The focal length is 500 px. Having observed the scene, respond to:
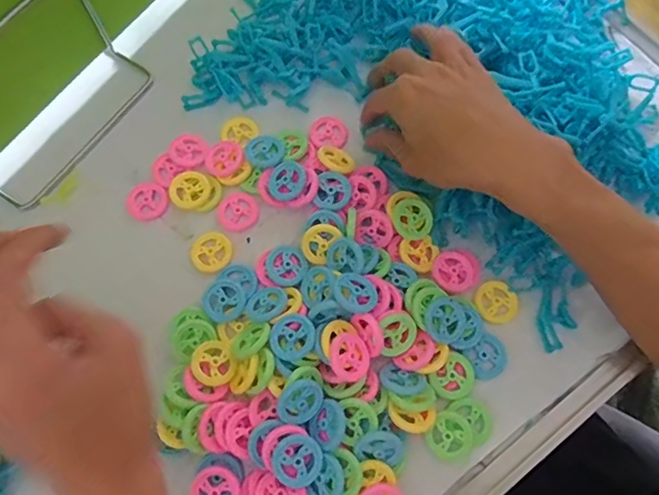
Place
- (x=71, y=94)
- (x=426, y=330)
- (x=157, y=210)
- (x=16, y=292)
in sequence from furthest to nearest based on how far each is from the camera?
1. (x=71, y=94)
2. (x=157, y=210)
3. (x=426, y=330)
4. (x=16, y=292)

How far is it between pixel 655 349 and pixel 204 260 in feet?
0.993

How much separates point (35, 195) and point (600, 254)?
39.0 cm

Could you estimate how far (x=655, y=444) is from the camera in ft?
1.563

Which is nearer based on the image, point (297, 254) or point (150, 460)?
point (150, 460)

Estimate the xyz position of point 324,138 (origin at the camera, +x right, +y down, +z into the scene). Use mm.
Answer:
(-4, -85, 388)

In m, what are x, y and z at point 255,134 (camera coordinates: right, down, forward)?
(-0.058, -0.088, 0.388)

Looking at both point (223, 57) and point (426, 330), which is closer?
point (426, 330)

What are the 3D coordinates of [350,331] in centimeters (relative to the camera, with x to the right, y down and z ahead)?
(1.4, 5.4, 32.0)

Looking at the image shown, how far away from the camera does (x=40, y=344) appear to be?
0.196 m

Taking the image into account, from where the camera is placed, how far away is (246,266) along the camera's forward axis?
1.160 feet

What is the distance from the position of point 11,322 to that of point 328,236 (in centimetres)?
20.0

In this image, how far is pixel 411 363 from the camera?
1.060ft

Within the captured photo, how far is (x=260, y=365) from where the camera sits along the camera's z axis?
315mm

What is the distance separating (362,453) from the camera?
302 mm

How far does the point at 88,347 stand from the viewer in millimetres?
215

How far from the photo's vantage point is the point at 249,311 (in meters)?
0.336

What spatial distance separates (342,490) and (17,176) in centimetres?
32.7

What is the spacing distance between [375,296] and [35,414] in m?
0.195

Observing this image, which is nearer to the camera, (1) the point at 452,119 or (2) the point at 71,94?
(1) the point at 452,119

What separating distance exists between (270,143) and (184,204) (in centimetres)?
7.8

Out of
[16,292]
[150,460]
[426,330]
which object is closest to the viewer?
[16,292]

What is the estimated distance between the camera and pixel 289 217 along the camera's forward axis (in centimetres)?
36.6
